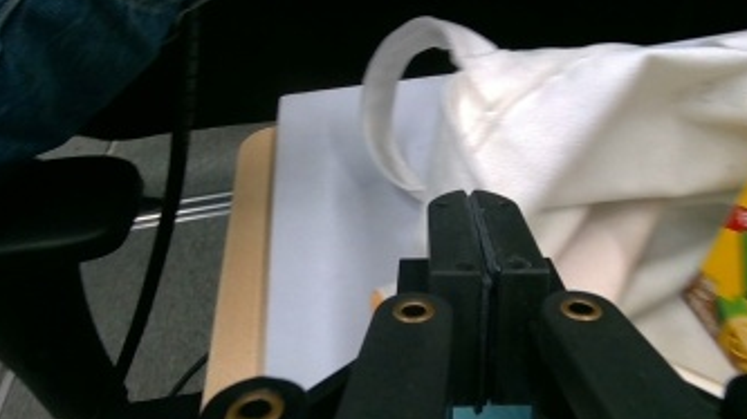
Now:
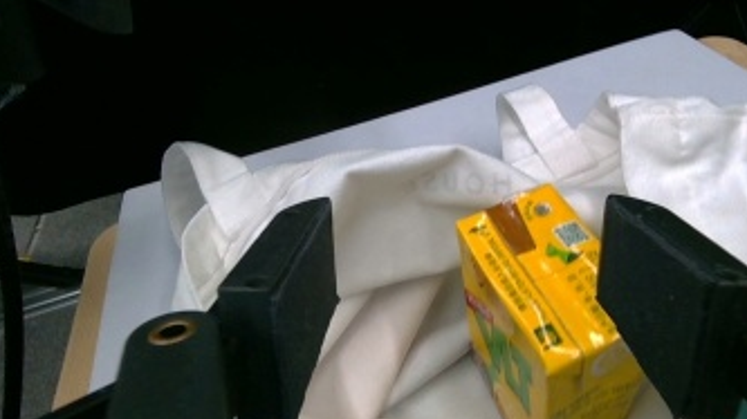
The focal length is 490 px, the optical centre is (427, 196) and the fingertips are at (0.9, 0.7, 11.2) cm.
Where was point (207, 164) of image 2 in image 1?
[459, 35]
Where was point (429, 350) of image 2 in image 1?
[650, 278]
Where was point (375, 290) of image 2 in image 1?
[598, 205]
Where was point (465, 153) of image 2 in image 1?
out of view
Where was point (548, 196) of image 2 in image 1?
out of view
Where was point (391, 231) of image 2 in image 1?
[642, 142]
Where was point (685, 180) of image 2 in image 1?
out of view
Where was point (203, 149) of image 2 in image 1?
[449, 24]
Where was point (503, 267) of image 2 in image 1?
out of view
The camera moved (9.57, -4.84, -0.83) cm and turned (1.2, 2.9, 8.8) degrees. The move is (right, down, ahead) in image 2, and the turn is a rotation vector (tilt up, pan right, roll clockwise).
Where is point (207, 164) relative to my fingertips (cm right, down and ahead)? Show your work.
Same point in image 1: (459, 35)
Lens distortion: small
Without the rotation = (459, 35) rotated by (-1.2, -2.9, -8.8) degrees = (410, 45)
Shift in x = 410 − 207 = 203 px
Pixels from centre = 410 − 427 = -17 px
Depth = (focal length × move right − pixels from centre × move ahead) ÷ shift = (490 × 9.57 − (-17) × (-0.83)) ÷ 203 = (4689.3 − 14.11) ÷ 203 = 4675.19 ÷ 203 = 23.0 cm
Right of the camera = (x − centre x) × depth ÷ focal length = (207 − 427) × 23.0 ÷ 490 = -10.3 cm
Down from the camera = (y − centre y) × depth ÷ focal length = (164 − 196) × 23.0 ÷ 490 = -1.5 cm
From the fingertips = (right, down, depth) − fingertips = (-10.3, -1.5, 23.0) − (0.9, 0.7, 11.2) = (-11.2, -2.2, 11.8) cm
Would closing now pinch that exact spot? no
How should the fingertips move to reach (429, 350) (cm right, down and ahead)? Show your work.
Same point in image 1: (650, 278)
Lens distortion: small
Without the rotation = (650, 278) rotated by (-1.2, -2.9, -8.8) degrees = (632, 254)
Shift in x = 632 − 429 = 203 px
Pixels from centre = 632 − 427 = 205 px
Depth = (focal length × move right − pixels from centre × move ahead) ÷ shift = (490 × 9.57 − 205 × (-0.83)) ÷ 203 = (4689.3 − (-170.15)) ÷ 203 = 4859.45 ÷ 203 = 23.9 cm
Right of the camera = (x − centre x) × depth ÷ focal length = (429 − 427) × 23.9 ÷ 490 = 0.1 cm
Down from the camera = (y − centre y) × depth ÷ focal length = (350 − 196) × 23.9 ÷ 490 = 7.5 cm
From the fingertips = (right, down, depth) − fingertips = (0.1, 7.5, 23.9) − (0.9, 0.7, 11.2) = (-0.8, 6.8, 12.7) cm
Would closing now pinch that exact spot? no
